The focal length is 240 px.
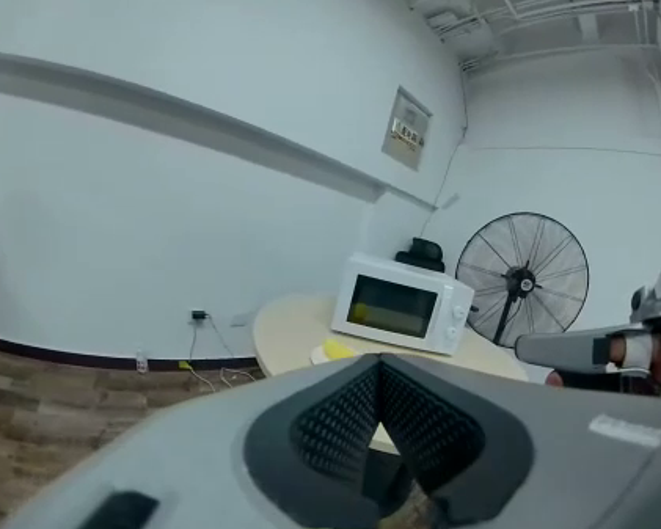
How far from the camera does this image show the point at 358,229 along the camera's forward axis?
180.7cm

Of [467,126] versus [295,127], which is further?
[467,126]

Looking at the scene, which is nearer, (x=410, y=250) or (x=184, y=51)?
(x=184, y=51)

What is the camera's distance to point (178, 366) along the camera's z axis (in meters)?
1.326

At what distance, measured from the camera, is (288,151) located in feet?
4.510

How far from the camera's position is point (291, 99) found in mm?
1126

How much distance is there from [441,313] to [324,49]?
5.088 ft

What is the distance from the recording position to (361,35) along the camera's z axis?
1.165 metres

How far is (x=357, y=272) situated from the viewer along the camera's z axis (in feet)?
2.443

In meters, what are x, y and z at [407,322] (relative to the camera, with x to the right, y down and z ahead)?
(0.250, 0.197, 0.750)

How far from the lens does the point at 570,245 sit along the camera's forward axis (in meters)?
0.859

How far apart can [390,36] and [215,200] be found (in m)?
1.681

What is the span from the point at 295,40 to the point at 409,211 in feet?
4.881

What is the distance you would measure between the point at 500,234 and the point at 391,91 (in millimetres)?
1261

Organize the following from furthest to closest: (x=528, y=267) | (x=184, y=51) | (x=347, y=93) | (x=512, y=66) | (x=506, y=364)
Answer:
(x=512, y=66) > (x=347, y=93) > (x=528, y=267) > (x=184, y=51) > (x=506, y=364)

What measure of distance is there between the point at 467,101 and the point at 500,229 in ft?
5.602

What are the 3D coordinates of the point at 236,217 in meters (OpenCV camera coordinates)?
(-0.546, -0.262, 1.331)

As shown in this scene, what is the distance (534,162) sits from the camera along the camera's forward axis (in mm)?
1356

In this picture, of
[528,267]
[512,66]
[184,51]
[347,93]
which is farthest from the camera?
[512,66]

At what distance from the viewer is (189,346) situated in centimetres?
135.3

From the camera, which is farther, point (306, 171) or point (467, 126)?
point (467, 126)

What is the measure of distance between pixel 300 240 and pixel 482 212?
1.511 metres

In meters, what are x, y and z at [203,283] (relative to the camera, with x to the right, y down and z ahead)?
(-0.730, 0.116, 1.322)
